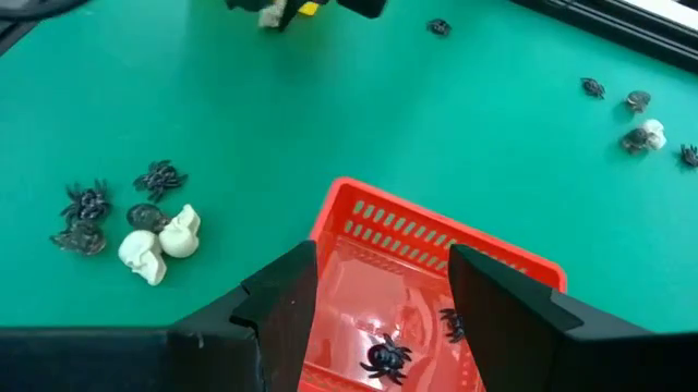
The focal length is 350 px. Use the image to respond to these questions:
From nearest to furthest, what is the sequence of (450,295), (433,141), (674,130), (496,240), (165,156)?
(450,295) → (496,240) → (165,156) → (433,141) → (674,130)

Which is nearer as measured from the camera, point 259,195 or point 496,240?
point 496,240

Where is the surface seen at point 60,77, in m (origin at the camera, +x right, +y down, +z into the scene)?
(-0.221, -0.090, 0.262)

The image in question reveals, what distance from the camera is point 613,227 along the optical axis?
12.57 inches

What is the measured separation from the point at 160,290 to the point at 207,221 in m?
0.05

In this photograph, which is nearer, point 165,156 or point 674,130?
point 165,156

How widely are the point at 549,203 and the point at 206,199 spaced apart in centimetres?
28.7

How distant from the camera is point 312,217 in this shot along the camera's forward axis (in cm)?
25.8

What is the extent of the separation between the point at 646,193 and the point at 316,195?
330mm

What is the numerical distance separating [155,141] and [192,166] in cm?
3.4

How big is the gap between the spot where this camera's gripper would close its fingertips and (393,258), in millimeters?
147

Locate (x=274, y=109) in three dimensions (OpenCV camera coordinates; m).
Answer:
(-0.067, -0.074, 0.294)

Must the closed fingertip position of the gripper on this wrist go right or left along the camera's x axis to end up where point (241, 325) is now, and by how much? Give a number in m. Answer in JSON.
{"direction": "left", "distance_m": 0.029}

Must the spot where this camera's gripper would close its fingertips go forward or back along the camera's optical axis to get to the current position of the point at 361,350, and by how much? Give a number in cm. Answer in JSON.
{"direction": "forward", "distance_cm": 11.2}

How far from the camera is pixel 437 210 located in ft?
0.93

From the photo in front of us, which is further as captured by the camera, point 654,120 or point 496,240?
point 654,120

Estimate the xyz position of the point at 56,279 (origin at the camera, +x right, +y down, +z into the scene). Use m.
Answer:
(-0.174, 0.048, 0.203)

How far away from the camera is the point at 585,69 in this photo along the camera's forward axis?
422mm

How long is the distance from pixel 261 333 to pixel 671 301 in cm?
38.7

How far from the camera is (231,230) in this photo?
0.24 metres

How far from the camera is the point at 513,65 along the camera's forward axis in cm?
39.4

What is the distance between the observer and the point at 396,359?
0.22 meters

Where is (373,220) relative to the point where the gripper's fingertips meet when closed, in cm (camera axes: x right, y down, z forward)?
(0.2, -0.3, 12.2)

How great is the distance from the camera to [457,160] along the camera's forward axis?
1.028 ft

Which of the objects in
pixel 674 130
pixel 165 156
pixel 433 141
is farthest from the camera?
pixel 674 130

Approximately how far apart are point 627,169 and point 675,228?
6.9 cm

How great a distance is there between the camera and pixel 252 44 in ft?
1.06
